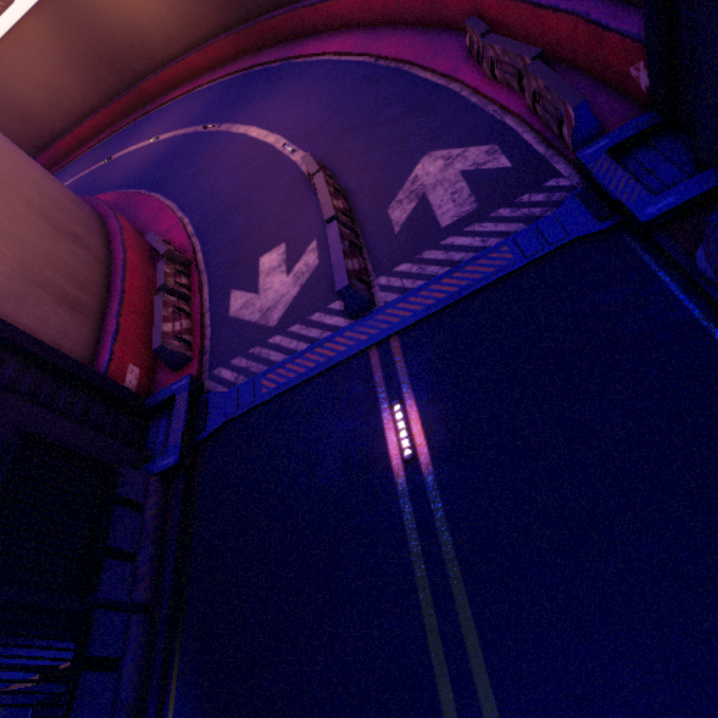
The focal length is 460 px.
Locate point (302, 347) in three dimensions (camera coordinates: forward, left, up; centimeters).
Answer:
(1051, 121, 25)

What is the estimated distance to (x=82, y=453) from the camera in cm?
968

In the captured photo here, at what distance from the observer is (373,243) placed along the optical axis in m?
11.3

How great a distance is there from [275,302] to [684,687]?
1066cm

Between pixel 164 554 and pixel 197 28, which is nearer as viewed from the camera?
pixel 164 554

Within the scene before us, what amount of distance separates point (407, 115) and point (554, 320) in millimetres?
9644

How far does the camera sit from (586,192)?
27.0 feet

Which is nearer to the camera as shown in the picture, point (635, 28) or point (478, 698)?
point (478, 698)

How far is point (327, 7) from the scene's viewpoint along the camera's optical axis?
2157cm

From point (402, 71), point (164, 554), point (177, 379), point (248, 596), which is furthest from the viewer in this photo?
point (402, 71)

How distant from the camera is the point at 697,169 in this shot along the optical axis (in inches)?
282

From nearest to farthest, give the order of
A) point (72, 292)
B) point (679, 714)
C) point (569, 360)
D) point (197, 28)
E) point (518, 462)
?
point (679, 714), point (518, 462), point (569, 360), point (72, 292), point (197, 28)

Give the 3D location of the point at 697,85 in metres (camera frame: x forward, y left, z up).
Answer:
(6.30, -4.86, 3.92)

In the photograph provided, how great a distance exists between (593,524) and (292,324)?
7.86 meters

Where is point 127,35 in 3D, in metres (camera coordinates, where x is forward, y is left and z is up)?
(33.44, 15.47, 21.87)

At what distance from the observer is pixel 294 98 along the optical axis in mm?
20464

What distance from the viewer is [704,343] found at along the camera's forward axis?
582cm

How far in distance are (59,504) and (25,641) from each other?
6.76 ft

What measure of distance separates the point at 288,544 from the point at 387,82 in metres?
15.4

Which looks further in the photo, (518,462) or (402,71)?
(402,71)

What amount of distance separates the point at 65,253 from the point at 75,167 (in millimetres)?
30566

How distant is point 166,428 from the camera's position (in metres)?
11.3

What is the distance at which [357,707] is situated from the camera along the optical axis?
576cm
